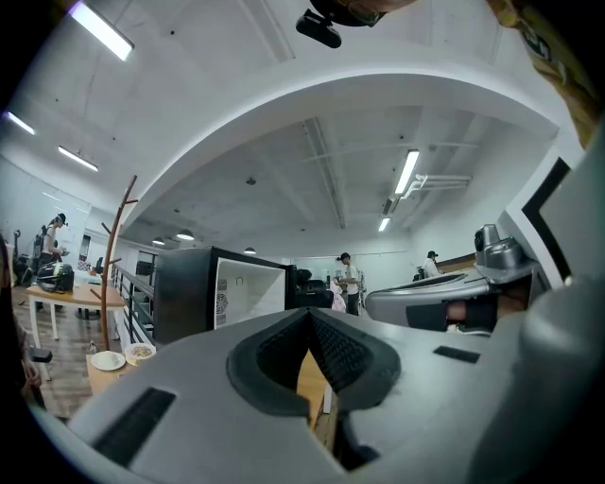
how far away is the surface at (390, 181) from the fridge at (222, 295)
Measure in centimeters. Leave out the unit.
384.1

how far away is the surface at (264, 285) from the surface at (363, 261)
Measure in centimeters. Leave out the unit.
512.7

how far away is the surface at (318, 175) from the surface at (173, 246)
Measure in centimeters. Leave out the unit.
556.6

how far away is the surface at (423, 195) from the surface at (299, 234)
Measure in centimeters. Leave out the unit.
444.0

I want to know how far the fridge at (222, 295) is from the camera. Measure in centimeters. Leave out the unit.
51.6

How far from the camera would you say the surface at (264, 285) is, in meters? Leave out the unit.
0.640

